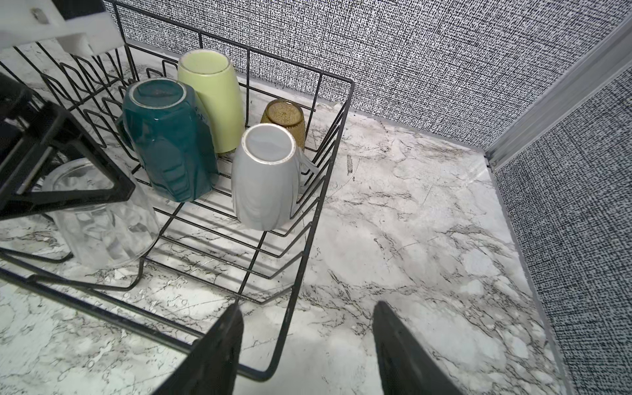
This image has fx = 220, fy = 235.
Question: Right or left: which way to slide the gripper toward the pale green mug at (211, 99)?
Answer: left

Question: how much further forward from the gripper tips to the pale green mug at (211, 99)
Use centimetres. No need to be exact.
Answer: 22

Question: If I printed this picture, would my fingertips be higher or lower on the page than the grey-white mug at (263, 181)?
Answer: lower

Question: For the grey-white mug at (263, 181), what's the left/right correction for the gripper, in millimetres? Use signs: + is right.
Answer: -38

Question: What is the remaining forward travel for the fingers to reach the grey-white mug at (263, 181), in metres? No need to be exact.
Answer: 0.13

